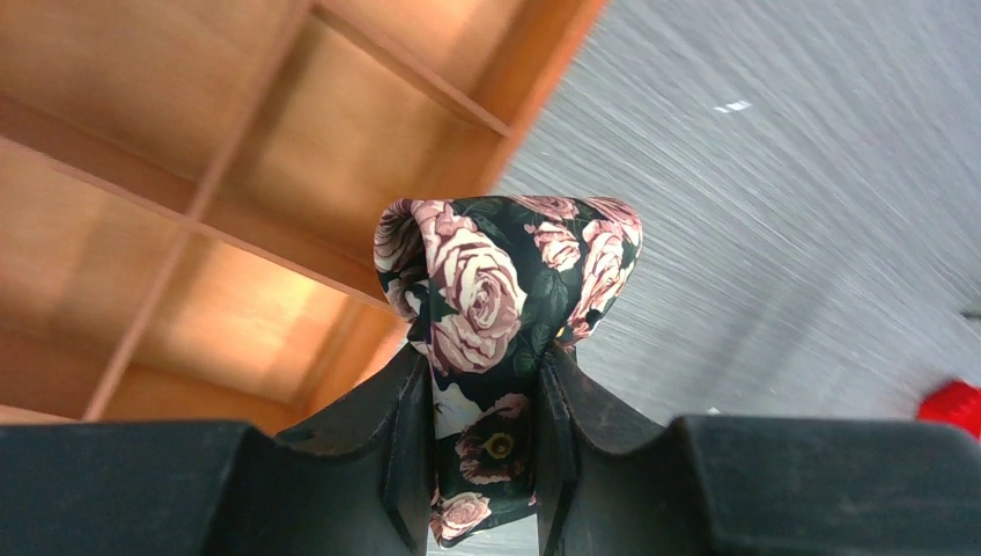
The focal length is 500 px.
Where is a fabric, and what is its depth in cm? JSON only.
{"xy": [506, 269], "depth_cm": 10.7}
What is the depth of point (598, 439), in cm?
6.8
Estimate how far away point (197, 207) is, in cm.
16.3
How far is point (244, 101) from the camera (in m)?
0.193
